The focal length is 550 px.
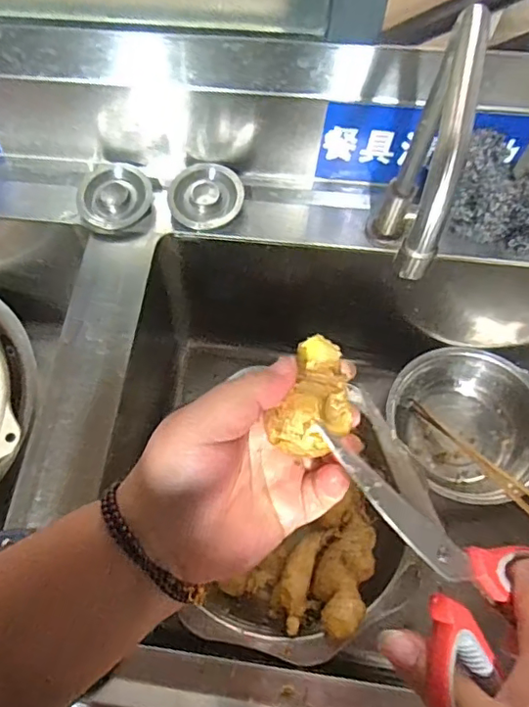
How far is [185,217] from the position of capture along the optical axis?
0.615 m

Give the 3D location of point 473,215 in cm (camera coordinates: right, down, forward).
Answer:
(19.5, -12.9, 55.2)

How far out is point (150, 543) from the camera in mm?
235

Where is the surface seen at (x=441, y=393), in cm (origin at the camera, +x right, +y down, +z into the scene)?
(23.8, 5.5, 77.9)

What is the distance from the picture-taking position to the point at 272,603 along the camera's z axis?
2.100 feet

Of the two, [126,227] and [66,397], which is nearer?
[66,397]

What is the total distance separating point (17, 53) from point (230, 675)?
0.607m

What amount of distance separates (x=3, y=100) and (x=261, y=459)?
0.536 metres

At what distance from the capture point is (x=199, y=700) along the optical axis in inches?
16.16

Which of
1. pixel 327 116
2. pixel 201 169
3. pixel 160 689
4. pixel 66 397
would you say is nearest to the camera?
pixel 160 689

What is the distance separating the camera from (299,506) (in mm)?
267

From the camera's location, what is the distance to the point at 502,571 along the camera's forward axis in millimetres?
255

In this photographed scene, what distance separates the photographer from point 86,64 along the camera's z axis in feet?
1.820

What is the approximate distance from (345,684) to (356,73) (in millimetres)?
528

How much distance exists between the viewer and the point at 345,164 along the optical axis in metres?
0.616

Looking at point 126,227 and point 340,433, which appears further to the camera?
point 126,227

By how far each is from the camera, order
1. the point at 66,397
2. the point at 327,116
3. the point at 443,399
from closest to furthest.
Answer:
1. the point at 66,397
2. the point at 327,116
3. the point at 443,399

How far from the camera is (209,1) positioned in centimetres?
58.9

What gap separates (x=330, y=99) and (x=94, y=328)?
318mm

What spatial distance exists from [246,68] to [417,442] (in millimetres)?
506

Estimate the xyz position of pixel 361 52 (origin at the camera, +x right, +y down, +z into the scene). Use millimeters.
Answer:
(89, -283, 547)

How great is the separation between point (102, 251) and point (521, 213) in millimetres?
420

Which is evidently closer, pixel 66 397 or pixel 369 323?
pixel 66 397
